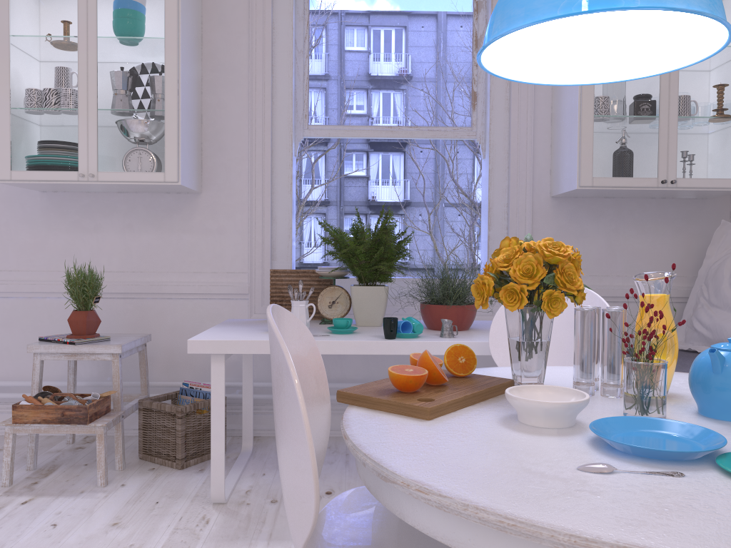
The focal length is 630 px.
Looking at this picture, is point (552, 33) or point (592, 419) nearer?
point (592, 419)

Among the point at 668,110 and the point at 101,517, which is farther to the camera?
the point at 668,110

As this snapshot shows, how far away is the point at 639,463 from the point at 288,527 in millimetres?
1513

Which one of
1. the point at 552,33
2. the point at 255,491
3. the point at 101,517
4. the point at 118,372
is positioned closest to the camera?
the point at 552,33

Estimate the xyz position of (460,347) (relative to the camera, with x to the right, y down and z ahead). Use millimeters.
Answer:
(217, 168, 1440)

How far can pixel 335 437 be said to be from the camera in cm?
320

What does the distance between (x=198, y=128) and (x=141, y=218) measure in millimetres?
549

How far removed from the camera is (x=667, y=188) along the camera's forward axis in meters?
2.89

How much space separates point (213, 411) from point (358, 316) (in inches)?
28.8

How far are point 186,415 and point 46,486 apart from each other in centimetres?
59

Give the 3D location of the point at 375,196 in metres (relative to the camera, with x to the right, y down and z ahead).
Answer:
(0.10, -0.81, 6.59)

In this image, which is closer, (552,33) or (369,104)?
(552,33)

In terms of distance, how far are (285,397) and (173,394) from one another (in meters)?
2.25

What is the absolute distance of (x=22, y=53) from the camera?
9.24 feet

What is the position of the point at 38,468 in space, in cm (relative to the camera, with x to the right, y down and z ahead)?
(-140, 83, 271)

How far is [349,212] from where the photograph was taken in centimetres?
659

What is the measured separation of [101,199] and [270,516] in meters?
1.88

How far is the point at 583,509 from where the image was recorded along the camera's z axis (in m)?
0.75

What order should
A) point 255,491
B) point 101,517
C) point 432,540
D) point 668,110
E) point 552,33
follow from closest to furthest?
point 432,540 < point 552,33 < point 101,517 < point 255,491 < point 668,110

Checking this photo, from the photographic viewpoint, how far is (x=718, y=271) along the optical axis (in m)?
3.02

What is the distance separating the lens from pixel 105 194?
3234mm

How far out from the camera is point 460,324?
2.56m

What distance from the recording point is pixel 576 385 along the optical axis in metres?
1.36
